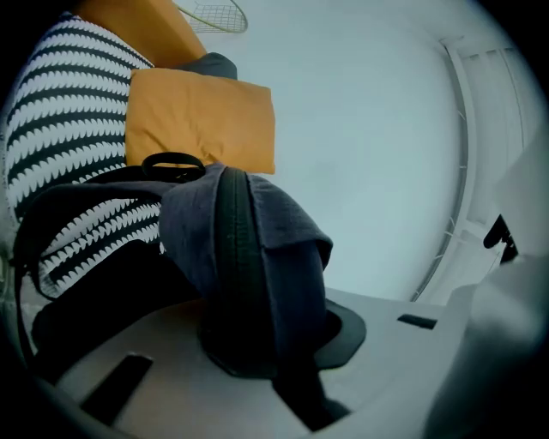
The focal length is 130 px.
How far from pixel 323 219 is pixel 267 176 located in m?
0.40

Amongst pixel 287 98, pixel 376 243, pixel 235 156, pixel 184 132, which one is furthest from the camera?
pixel 376 243

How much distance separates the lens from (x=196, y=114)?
0.27m

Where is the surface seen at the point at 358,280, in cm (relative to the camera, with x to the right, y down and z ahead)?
(73.4, 54.3, 94.3)

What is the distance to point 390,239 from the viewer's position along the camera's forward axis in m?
0.83

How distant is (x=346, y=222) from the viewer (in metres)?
0.74

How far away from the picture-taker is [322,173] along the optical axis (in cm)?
63.1

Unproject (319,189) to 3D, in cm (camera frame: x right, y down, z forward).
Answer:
(24.1, -15.2, 66.1)

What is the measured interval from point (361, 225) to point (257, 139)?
31.13 inches

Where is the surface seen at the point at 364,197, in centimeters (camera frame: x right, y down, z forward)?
(54.6, -12.6, 69.1)

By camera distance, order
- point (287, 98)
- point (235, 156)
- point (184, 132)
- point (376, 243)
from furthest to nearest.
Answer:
1. point (376, 243)
2. point (287, 98)
3. point (235, 156)
4. point (184, 132)

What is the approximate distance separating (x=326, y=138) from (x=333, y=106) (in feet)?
0.58

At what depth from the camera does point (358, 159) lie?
1.990ft

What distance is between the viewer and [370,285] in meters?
0.99

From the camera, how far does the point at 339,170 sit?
0.63 metres

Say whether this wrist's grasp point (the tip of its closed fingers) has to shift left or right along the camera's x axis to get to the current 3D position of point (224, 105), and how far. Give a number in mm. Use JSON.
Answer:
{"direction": "left", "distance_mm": 158}

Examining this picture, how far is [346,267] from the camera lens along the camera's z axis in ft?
2.86

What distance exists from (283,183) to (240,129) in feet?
1.11

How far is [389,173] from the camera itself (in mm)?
638

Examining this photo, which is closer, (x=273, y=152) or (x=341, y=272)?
(x=273, y=152)

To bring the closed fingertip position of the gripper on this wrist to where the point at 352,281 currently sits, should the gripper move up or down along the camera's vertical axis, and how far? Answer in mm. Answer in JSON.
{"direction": "down", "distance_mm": 482}

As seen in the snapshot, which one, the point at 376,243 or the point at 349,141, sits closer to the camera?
the point at 349,141

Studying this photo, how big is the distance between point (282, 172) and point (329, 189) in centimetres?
27.3

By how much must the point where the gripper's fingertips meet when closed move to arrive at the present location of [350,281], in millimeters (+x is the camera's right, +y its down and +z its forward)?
(629, 478, 821)

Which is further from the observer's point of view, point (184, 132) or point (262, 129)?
point (262, 129)

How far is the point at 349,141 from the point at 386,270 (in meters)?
1.20

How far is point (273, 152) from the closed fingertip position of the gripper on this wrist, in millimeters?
498
